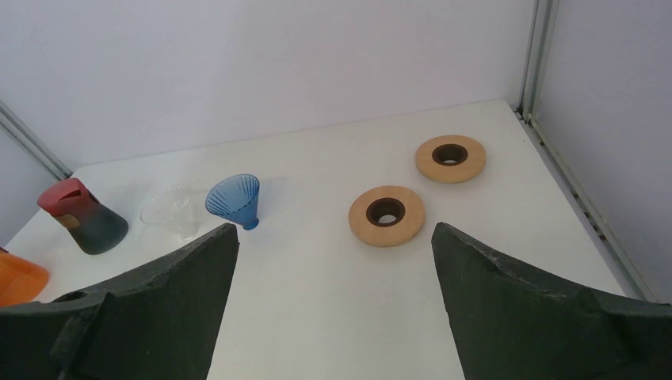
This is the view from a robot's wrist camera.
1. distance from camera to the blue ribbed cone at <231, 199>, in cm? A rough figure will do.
Somewhere near 59 cm.
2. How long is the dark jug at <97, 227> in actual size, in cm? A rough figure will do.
15 cm.
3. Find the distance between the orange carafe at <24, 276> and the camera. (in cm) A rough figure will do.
The depth is 59 cm.
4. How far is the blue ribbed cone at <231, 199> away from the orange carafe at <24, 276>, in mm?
Around 390 mm.
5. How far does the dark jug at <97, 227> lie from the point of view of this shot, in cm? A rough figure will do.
Somewhere near 63 cm.
